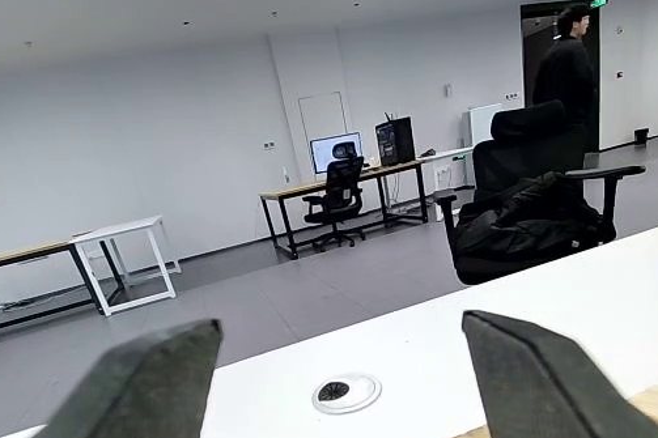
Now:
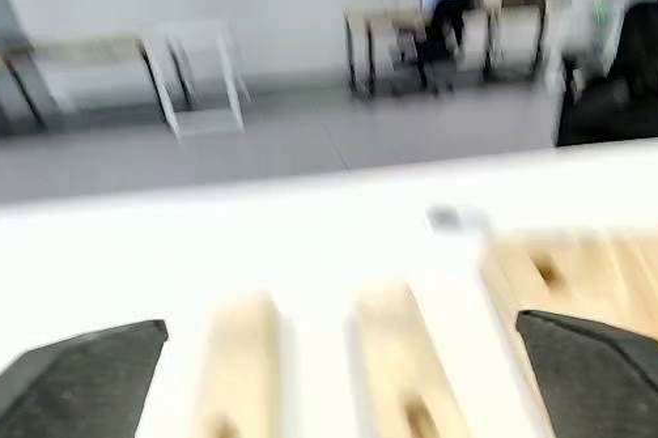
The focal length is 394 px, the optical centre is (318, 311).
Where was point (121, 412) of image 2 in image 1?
on the gripper
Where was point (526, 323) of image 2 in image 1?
on the gripper
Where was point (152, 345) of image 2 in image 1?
on the gripper
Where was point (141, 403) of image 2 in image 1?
on the gripper
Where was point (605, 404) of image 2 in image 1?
on the gripper
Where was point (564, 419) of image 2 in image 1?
on the gripper
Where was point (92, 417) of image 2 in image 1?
on the gripper
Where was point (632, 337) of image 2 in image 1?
on the gripper
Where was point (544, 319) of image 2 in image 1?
on the gripper
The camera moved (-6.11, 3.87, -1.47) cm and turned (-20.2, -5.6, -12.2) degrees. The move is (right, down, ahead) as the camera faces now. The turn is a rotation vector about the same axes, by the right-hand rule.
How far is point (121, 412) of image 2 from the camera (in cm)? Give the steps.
Same point in image 1: it moves with the camera, so can't triangulate
Depth ≈ 7.6 cm
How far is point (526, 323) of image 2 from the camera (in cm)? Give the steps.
Same point in image 1: it moves with the camera, so can't triangulate
Depth ≈ 9.2 cm
